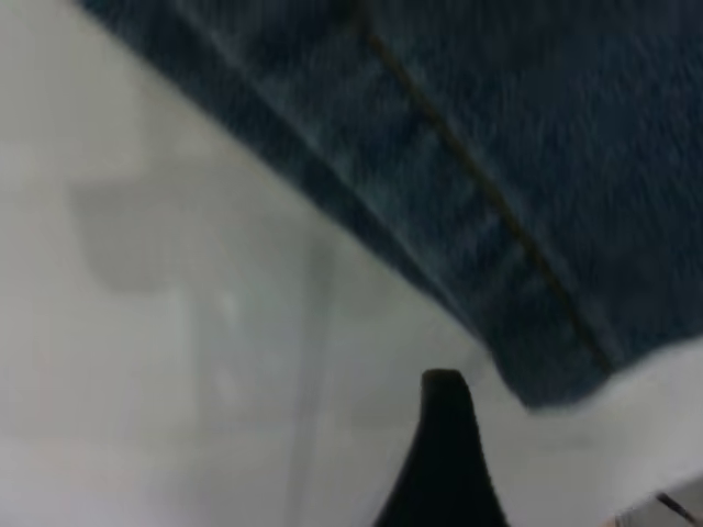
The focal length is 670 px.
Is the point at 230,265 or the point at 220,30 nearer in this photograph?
the point at 220,30

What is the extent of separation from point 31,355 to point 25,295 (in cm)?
1.6

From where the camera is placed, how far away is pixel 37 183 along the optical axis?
0.342 ft

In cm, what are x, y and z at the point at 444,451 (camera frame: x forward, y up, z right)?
(9.7, -2.6, 1.2)

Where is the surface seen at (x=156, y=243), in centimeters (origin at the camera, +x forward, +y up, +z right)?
(11.4, 0.5, -3.4)

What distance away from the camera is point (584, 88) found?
0.325ft

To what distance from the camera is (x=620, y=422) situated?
6.55 inches

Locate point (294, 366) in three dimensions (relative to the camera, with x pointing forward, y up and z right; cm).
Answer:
(14.0, -2.0, -1.3)

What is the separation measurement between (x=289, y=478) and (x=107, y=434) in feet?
0.151

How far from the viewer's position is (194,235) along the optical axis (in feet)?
0.374

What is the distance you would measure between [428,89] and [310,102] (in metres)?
0.017

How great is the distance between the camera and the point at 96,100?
96mm

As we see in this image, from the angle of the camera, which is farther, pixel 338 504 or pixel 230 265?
pixel 338 504

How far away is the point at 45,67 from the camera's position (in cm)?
9.2

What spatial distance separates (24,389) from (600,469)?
0.466 feet

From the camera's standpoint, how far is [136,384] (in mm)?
139

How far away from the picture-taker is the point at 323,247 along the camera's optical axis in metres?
0.118

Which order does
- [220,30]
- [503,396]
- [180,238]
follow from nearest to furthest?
1. [220,30]
2. [180,238]
3. [503,396]

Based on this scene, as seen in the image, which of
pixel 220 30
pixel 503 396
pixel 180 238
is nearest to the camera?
pixel 220 30

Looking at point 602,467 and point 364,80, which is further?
point 602,467

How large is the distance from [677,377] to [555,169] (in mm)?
76

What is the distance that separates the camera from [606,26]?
0.308ft
